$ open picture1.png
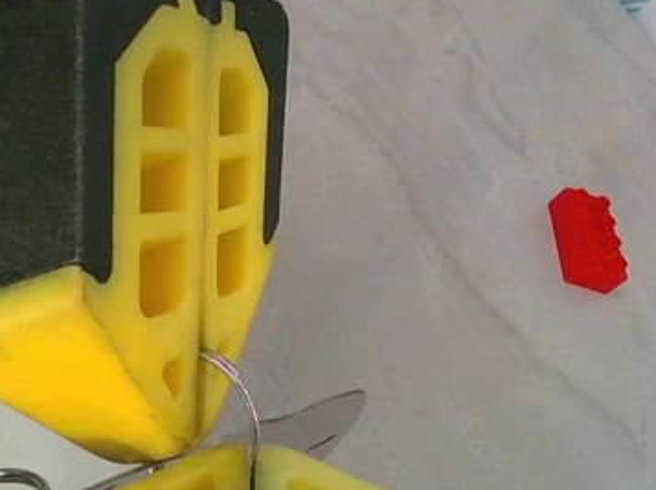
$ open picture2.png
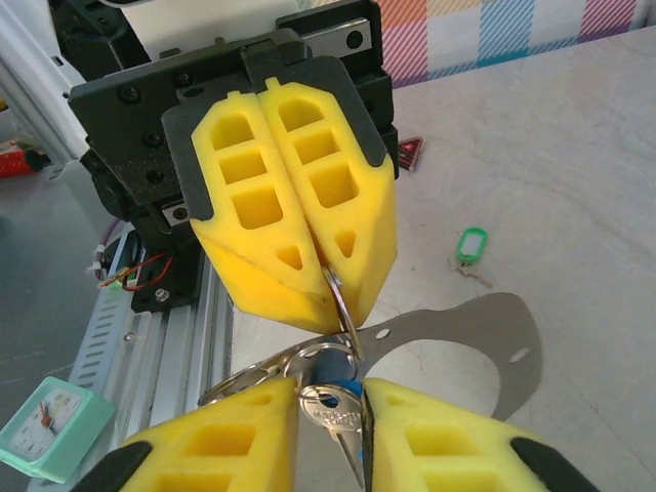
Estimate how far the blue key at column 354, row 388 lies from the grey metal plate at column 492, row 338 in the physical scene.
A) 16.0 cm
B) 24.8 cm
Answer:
B) 24.8 cm
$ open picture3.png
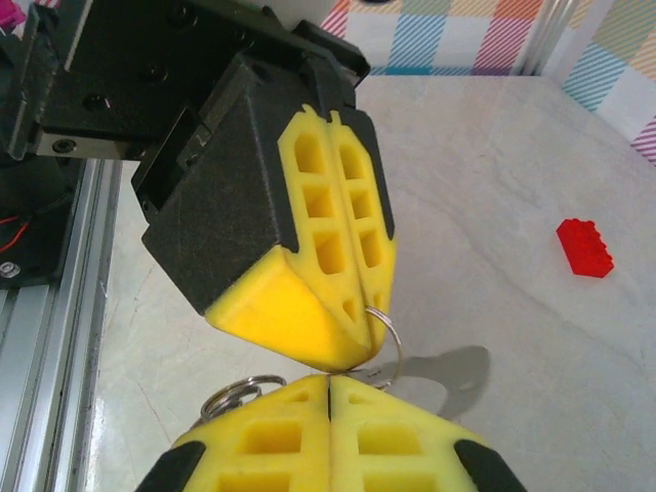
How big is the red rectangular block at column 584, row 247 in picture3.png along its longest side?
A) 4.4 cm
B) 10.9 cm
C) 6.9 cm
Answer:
C) 6.9 cm
